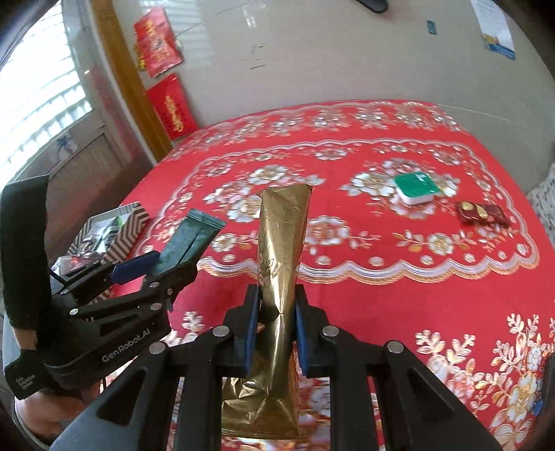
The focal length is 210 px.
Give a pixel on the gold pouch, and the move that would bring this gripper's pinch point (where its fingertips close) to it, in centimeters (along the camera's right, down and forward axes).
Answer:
[281,243], offset (0.2, -3.2, -1.3)

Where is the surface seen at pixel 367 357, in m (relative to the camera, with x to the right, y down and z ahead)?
(0.034, 0.045, 0.063)

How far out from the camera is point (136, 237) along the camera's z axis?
299 millimetres

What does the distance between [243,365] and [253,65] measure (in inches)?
27.90

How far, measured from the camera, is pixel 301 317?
3.44 inches

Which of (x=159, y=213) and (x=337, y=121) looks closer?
(x=159, y=213)

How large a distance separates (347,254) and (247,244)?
10.5 centimetres

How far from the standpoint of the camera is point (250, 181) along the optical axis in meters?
0.316

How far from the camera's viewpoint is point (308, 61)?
46.0cm

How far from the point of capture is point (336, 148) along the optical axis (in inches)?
12.73

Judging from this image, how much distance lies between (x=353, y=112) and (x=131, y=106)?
0.761 metres

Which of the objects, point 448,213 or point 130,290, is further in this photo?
point 130,290

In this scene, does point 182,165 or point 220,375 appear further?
point 182,165

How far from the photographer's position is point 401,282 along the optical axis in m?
0.153

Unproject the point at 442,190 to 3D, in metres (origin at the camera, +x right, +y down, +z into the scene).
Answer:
(0.209, -0.054, 0.203)

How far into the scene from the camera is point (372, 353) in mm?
65

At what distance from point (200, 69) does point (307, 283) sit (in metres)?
0.732

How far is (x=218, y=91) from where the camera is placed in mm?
577
